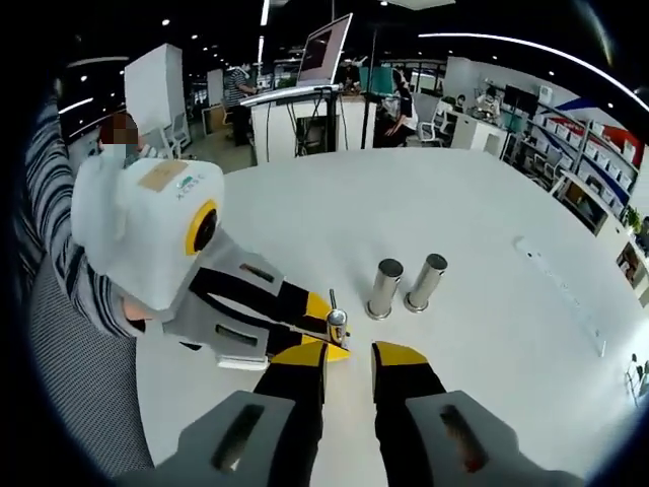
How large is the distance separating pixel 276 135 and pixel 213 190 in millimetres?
2051

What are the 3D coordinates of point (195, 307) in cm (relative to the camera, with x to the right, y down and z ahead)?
(-8.3, 3.5, 10.2)

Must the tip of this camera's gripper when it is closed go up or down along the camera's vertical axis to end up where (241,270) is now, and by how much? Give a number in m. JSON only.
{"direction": "up", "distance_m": 0.046}

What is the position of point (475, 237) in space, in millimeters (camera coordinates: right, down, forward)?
(218, -16, 292)

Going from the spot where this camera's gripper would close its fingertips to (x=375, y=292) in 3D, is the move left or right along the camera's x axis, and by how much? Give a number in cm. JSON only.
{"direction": "right", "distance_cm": 2.8}

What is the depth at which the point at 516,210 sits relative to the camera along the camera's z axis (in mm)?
374

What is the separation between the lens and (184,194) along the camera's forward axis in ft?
0.218

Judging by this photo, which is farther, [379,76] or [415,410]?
[379,76]

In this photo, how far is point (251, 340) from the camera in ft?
0.376

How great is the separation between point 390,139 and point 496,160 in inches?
63.74

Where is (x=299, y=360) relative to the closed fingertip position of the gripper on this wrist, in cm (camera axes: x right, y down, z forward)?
(-2.1, -1.1, -3.9)

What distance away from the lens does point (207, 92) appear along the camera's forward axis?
3.046m

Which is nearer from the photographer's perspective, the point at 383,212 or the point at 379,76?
the point at 383,212

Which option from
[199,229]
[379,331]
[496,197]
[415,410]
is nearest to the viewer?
[415,410]

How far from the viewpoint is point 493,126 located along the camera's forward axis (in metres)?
2.636

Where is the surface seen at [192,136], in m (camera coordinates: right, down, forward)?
(-3.153, -2.421, 3.386)

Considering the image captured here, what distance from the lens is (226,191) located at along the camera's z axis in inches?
14.84

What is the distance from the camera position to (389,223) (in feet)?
1.008

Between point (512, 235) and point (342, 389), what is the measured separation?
1.248 feet

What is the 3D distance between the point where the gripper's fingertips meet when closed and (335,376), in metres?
0.055

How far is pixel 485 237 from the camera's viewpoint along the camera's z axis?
0.959ft

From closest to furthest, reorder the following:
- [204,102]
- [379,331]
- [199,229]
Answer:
[199,229]
[379,331]
[204,102]

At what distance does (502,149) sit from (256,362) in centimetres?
420.4

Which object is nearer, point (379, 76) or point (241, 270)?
point (241, 270)

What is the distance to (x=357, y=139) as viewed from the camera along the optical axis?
6.249 feet

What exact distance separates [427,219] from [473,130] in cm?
319.6

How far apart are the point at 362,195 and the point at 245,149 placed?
328.6cm
